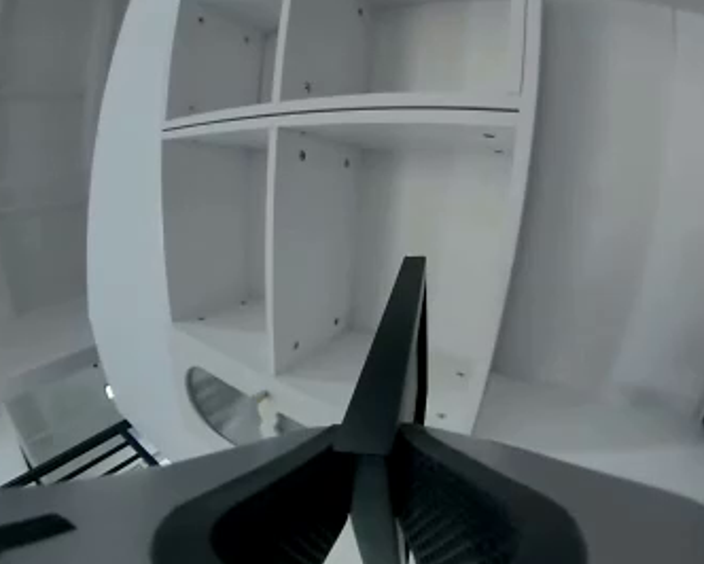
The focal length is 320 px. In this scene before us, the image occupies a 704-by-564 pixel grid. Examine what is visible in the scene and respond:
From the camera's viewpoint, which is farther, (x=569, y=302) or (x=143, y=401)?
(x=143, y=401)

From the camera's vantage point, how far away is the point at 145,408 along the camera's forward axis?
148.2 centimetres

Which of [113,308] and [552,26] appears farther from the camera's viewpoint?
[113,308]

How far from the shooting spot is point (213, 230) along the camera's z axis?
0.687 m

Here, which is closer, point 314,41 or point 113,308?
point 314,41

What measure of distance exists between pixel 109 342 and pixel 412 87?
1913 millimetres

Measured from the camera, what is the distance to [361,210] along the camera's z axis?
614mm

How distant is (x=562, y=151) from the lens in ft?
1.381

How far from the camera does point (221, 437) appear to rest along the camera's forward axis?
63.5 centimetres

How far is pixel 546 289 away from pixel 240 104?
0.725m

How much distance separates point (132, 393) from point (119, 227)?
36.31 inches

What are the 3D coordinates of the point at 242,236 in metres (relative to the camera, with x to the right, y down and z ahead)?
(-0.268, -0.111, 0.765)

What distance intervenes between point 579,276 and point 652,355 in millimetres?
191

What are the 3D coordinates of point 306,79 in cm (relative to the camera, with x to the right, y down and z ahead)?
(-6.8, -28.7, 40.9)

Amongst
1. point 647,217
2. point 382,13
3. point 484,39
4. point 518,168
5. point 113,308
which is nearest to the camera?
point 518,168

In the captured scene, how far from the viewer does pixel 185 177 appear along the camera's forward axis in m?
0.598

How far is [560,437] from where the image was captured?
374 millimetres

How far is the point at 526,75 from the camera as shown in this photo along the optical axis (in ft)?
0.778

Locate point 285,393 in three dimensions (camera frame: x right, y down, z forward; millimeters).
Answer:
(-106, 175, 486)

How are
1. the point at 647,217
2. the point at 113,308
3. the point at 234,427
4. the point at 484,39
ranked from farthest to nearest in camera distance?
the point at 113,308
the point at 234,427
the point at 484,39
the point at 647,217

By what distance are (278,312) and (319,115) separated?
11.15 inches

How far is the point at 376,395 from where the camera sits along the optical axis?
106 mm

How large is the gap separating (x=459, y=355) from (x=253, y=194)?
1.910 feet
